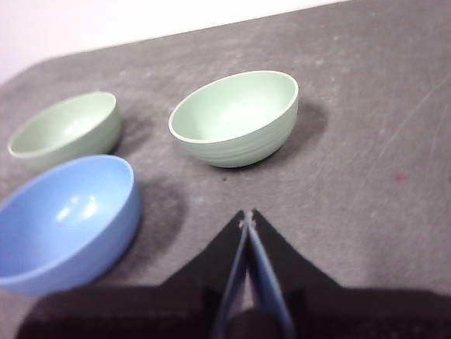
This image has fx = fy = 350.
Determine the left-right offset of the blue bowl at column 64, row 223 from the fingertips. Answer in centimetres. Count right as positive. -18.2
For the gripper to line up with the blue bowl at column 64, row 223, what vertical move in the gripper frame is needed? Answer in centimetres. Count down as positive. 12.1
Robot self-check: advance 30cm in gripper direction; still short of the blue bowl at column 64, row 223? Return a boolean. False
